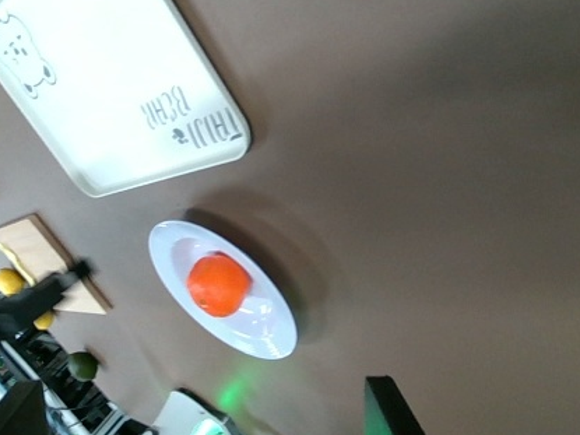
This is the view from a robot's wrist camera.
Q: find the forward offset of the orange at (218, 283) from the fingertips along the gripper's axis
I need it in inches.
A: 17.1 in
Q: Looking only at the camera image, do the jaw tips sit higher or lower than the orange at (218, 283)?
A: lower
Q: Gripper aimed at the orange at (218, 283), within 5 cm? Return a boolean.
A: false
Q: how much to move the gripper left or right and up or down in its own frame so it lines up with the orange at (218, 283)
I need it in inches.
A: 0.4 in to the left, 3.8 in down
